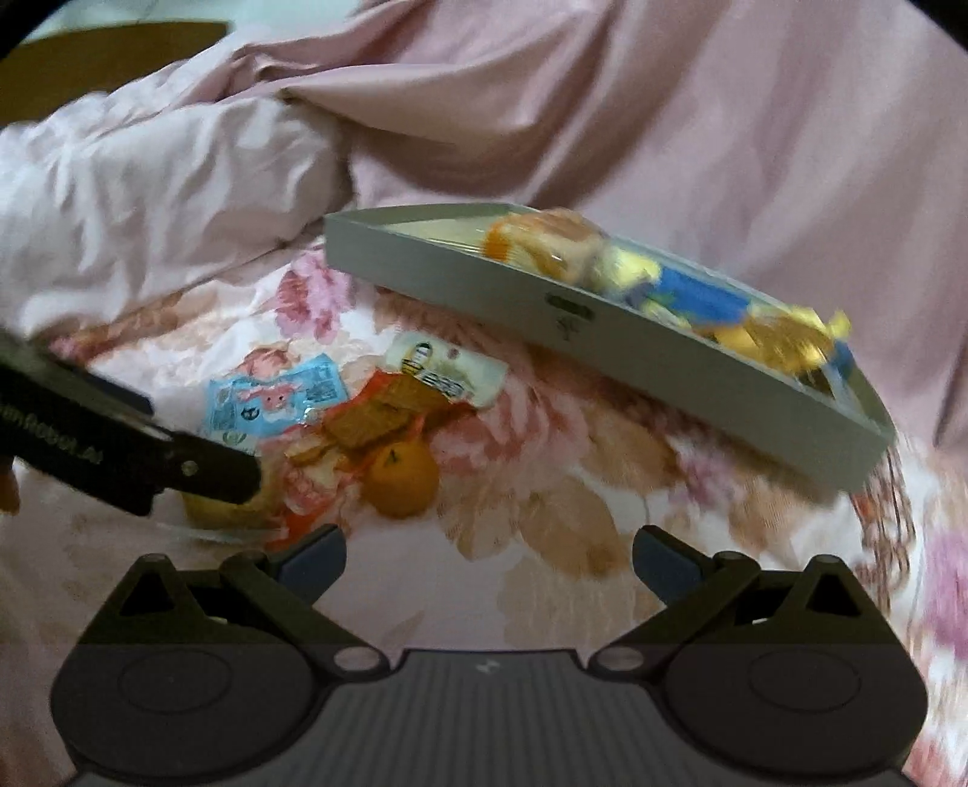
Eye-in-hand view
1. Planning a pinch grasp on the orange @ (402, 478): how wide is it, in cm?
roughly 4.1 cm
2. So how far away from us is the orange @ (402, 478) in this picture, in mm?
roughly 199 mm
